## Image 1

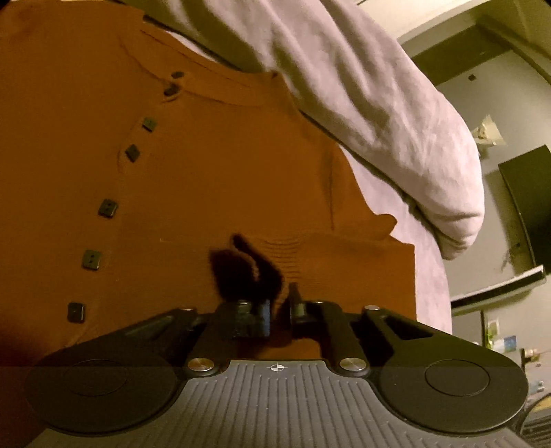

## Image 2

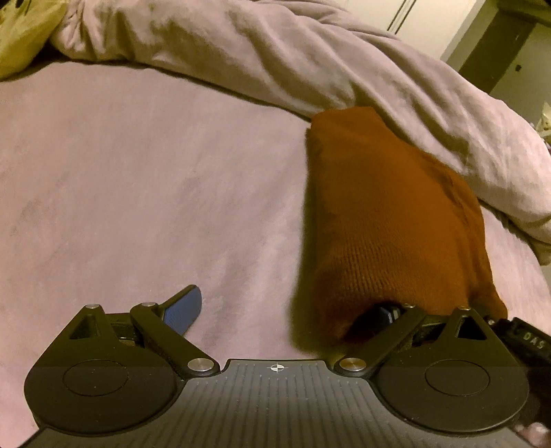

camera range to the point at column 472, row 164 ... 0.315 m.
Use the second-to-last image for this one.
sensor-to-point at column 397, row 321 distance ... 0.084 m.
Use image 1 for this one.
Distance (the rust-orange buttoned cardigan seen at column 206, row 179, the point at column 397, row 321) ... 0.145 m.
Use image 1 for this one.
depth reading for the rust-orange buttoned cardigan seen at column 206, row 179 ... 0.172 m.
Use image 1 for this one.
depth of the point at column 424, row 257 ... 0.461 m.
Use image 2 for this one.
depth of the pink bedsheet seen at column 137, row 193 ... 0.182 m.
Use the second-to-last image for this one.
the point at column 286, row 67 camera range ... 0.257 m.
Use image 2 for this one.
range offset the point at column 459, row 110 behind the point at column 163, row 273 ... 0.138 m.
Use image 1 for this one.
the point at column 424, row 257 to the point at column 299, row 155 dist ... 0.369 m.
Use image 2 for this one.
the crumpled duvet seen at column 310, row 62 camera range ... 0.275 m.
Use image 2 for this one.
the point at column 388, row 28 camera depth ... 1.364 m.
